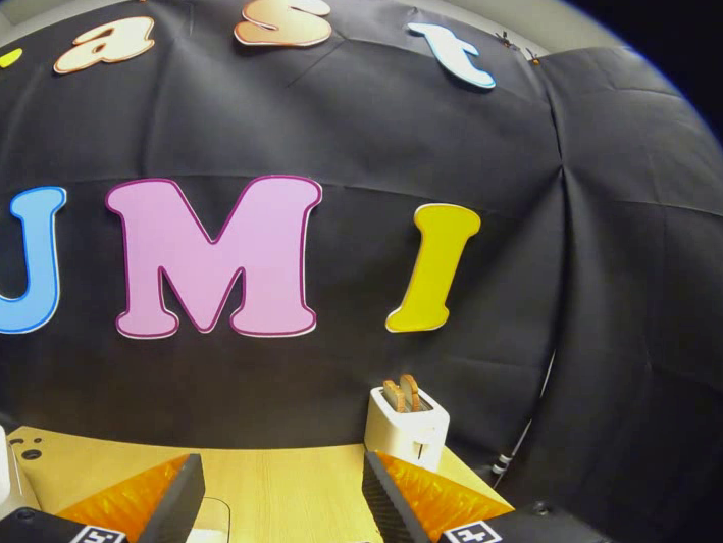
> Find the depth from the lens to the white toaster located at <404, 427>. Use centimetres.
52.0
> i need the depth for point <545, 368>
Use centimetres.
70.6
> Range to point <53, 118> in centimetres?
34.0
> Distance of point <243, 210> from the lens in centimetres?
49.5
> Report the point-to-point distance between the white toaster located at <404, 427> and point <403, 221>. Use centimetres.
42.1
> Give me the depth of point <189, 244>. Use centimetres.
46.8
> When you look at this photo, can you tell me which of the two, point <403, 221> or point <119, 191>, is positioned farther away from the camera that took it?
point <403, 221>
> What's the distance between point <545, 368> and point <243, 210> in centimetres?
78.8
